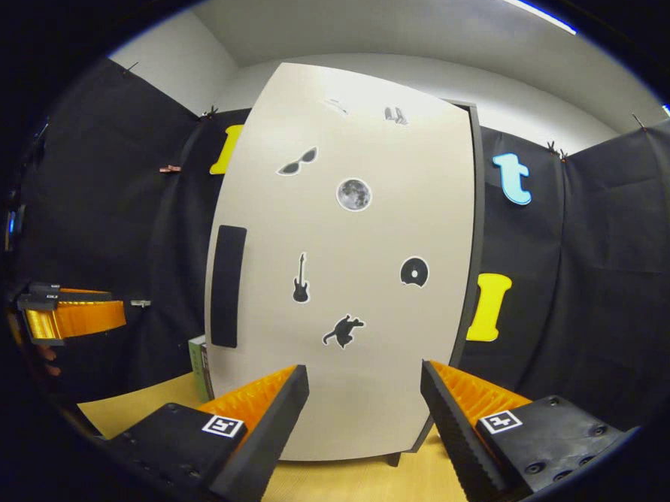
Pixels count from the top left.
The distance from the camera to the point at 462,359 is 76.8 cm.
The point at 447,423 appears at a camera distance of 7.4 cm.
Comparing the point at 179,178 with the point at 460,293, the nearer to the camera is the point at 460,293.
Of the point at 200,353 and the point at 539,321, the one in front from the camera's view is the point at 200,353.
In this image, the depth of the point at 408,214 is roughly 32.9 cm.
